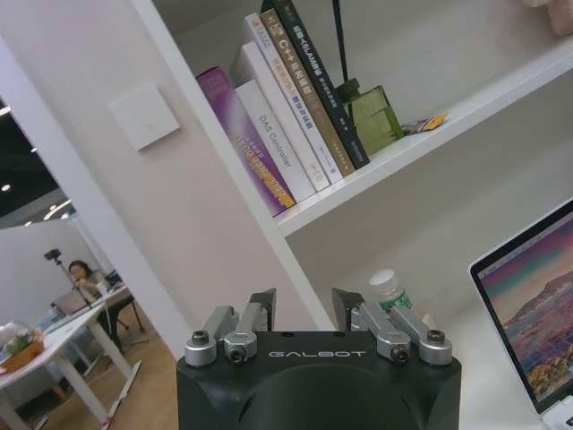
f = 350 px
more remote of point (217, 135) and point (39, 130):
Point (39, 130)
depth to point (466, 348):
0.568 m
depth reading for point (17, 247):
4.532 m
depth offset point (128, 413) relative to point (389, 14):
2.020 m
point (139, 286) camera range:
0.624 m
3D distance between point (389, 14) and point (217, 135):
0.487 m
